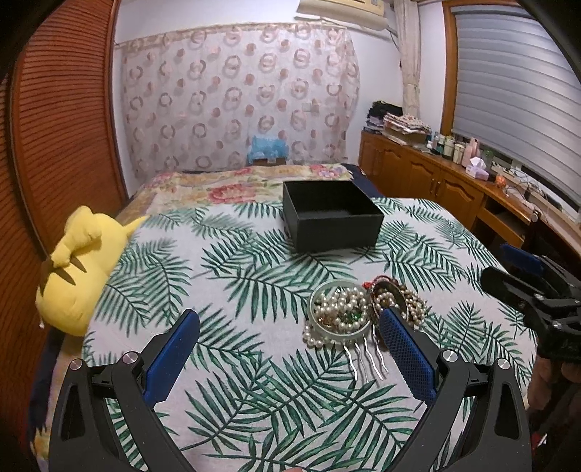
**Question:** Let me know the depth of the spot at pixel (165, 361).
**Answer:** Depth: 7 centimetres.

**Question:** So how far away from us is the spot at pixel (372, 218) in this picture?
**Answer:** The depth is 30 centimetres.

**Question:** How far does the camera sit from the spot at pixel (389, 230)?
**Answer:** 37 centimetres.

**Question:** In this image, which is closer: the spot at pixel (184, 161) or the spot at pixel (289, 332)?
**Answer:** That's the spot at pixel (289, 332).

